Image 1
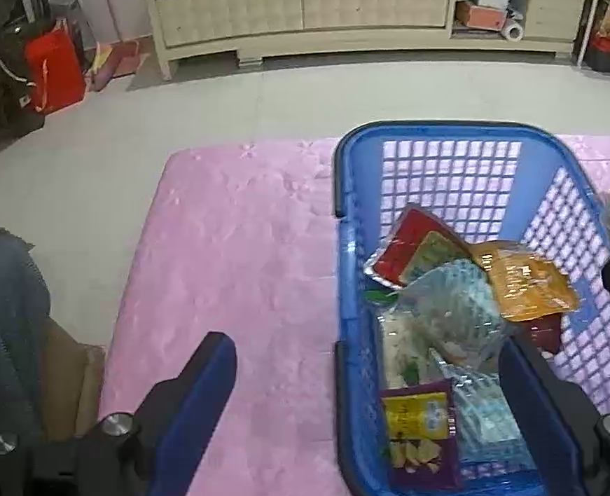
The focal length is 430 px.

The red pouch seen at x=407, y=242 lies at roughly 0.362 m from the camera.
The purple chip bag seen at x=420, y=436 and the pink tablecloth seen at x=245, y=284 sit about 0.206 m from each other.
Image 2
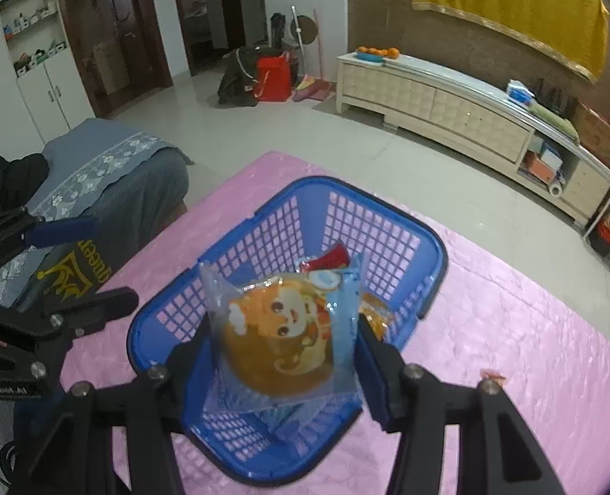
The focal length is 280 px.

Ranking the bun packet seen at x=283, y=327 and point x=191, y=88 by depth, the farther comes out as point x=191, y=88.
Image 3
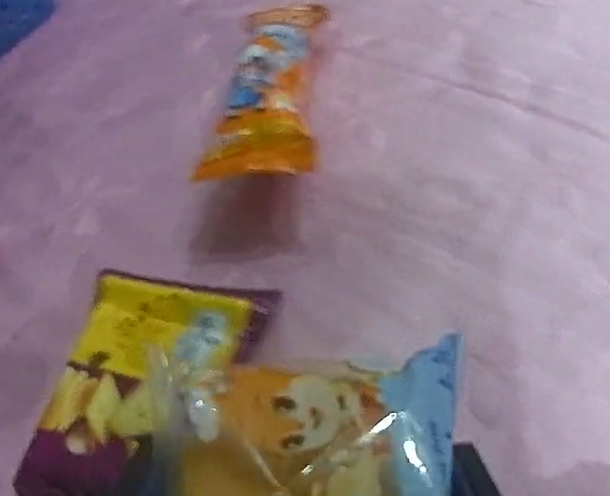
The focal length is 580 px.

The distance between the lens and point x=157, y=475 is 0.095 m.
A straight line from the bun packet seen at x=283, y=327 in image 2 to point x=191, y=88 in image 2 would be 2.655 m long.
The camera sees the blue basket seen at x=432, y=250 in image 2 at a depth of 0.244 m.
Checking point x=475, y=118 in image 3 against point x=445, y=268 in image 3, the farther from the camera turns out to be point x=475, y=118 in image 3.
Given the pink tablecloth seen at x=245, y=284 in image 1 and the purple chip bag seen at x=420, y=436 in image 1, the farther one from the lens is the pink tablecloth.
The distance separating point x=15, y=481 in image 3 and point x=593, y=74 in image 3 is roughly 0.246 m.
